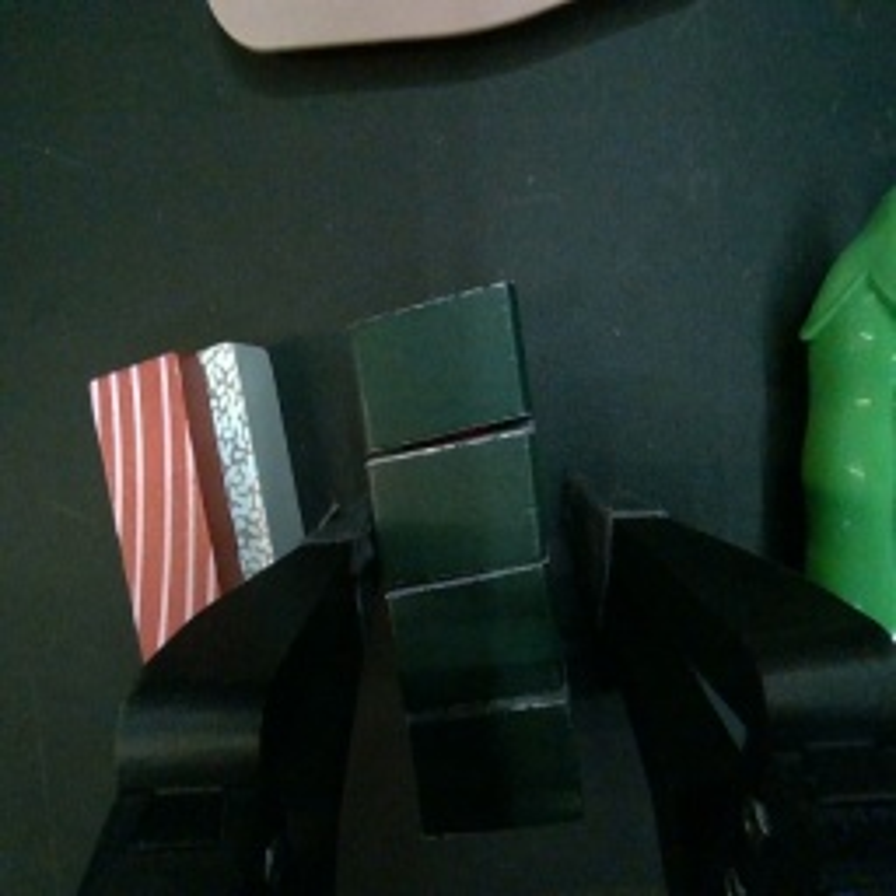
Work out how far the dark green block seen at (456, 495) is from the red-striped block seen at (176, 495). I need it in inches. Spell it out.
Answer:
Three inches
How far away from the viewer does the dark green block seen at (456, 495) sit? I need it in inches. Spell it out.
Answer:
Five inches
